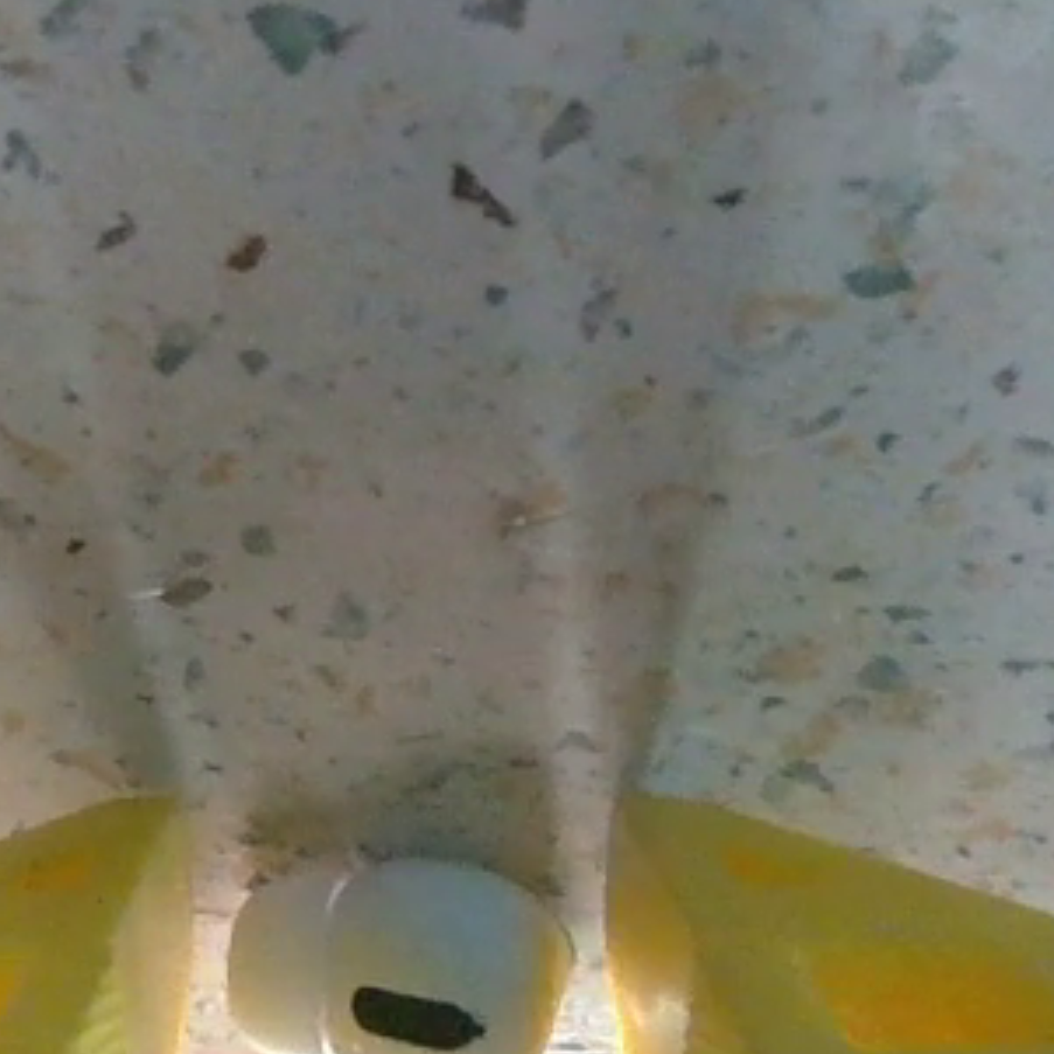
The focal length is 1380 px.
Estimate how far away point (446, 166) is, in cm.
6.7
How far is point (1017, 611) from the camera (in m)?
0.081
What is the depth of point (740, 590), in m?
0.081
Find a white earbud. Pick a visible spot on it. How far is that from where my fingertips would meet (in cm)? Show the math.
Where the fingertips would meet: at (396, 866), depth ≈ 9.3 cm
White earbud: at (397, 978), depth ≈ 8.4 cm
Forward = object depth − fingertip depth = 8.4 − 9.3 = -0.9 cm
Right of the fingertips ≈ 0.0 cm
Down from the fingertips ≈ 0.4 cm
Straight-line distance = √(forward² + right² + down²) = √((-0.9)² + 0.0² + 0.4²) = 1.0 cm
